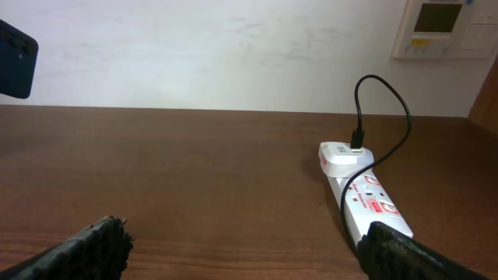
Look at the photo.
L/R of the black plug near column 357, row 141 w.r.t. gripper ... right
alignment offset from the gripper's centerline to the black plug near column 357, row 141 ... right: 6.2 in, down: 3.2 in
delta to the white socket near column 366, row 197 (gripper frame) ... right: 6.0 in, down: 5.2 in, forward: 7.6 in
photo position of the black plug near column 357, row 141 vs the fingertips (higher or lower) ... higher
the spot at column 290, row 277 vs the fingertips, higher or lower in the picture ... lower
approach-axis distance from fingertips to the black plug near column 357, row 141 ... 10.1 in
